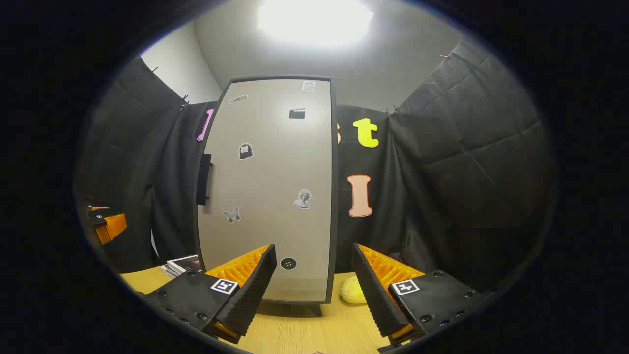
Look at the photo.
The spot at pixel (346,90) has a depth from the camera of 164.5 cm.
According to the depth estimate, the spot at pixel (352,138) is 109.2 cm from the camera.
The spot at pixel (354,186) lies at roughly 99.8 cm from the camera.
